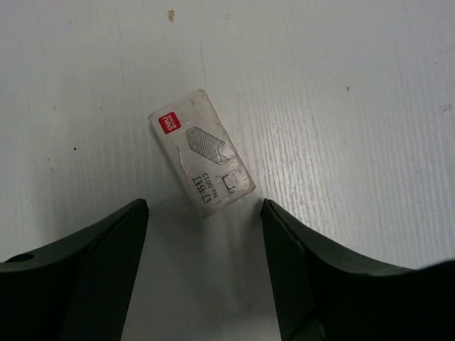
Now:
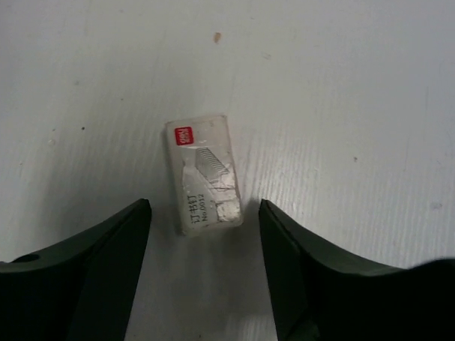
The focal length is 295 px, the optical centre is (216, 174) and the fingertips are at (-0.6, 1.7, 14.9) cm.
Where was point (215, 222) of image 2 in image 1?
[226, 195]
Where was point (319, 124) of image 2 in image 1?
[300, 66]
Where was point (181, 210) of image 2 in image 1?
[191, 196]
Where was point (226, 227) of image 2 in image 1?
[239, 197]
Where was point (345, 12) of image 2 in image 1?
out of view
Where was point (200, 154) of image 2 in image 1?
[191, 135]
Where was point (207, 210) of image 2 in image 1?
[215, 186]
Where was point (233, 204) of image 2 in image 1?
[239, 172]
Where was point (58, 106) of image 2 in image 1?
[44, 136]
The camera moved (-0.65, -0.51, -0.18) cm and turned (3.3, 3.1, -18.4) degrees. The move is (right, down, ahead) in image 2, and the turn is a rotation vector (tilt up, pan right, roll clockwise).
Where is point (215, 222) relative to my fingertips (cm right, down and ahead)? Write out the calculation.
In image 1: (226, 195)
Lens distortion: small
Without the rotation = (226, 195) rotated by (-3.3, -3.1, 18.4) degrees = (200, 211)
Parallax in x = 200 − 215 = -15 px
Pixels from centre = 200 − 216 = -16 px
Depth = (focal length × move right − pixels from centre × move ahead) / parallax = (295 × (-0.65) − (-16) × (-0.18)) / (-15) = (-191.75 − 2.88) / (-15) = -194.63 / (-15) = 13.0 cm
Right of the camera = (x − centre x) × depth / focal length = (215 − 216) × 13.0 / 295 = 0.0 cm
Down from the camera = (y − centre y) × depth / focal length = (222 − 174) × 13.0 / 295 = 2.1 cm
Offset = (right, down, depth) − fingertips = (0.0, 2.1, 13.0) − (-0.6, 1.7, 14.9) = (0.6, 0.4, -1.9) cm
Between the fingers? maybe
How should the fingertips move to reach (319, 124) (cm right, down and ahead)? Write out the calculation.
In image 1: (300, 66)
Lens distortion: small
Without the rotation = (300, 66) rotated by (-3.3, -3.1, 18.4) degrees = (308, 114)
Parallax in x = 308 − 319 = -11 px
Pixels from centre = 308 − 216 = 92 px
Depth = (focal length × move right − pixels from centre × move ahead) / parallax = (295 × (-0.65) − 92 × (-0.18)) / (-11) = (-191.75 − (-16.56)) / (-11) = -175.19 / (-11) = 15.9 cm
Right of the camera = (x − centre x) × depth / focal length = (319 − 216) × 15.9 / 295 = 5.6 cm
Down from the camera = (y − centre y) × depth / focal length = (124 − 174) × 15.9 / 295 = -2.7 cm
Offset = (right, down, depth) − fingertips = (5.6, -2.7, 15.9) − (-0.6, 1.7, 14.9) = (6.2, -4.4, 1.0) cm
Between the fingers? no
